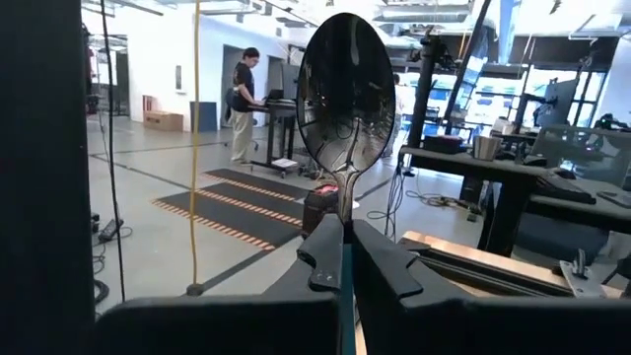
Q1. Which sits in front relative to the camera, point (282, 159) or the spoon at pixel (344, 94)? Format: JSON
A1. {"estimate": "spoon at pixel (344, 94)"}

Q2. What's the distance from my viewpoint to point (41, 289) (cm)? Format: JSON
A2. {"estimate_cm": 97.1}

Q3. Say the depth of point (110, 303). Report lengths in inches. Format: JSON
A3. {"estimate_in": 61.2}

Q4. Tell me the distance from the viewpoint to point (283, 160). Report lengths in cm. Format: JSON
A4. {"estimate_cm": 430.5}

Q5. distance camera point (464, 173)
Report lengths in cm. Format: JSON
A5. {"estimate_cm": 104.7}

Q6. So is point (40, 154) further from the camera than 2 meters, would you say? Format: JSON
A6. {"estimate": false}

